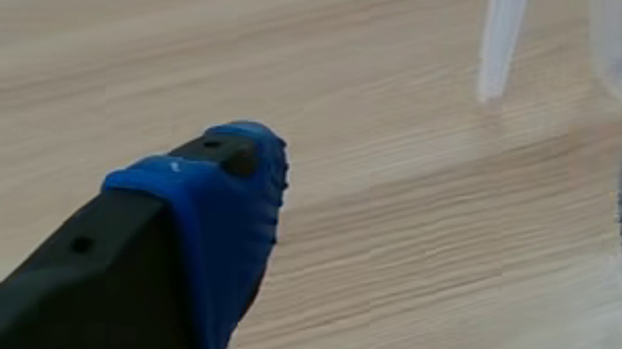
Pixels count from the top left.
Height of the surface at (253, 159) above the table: 15.5 cm
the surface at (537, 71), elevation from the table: 0.0 cm
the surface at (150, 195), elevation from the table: 16.2 cm
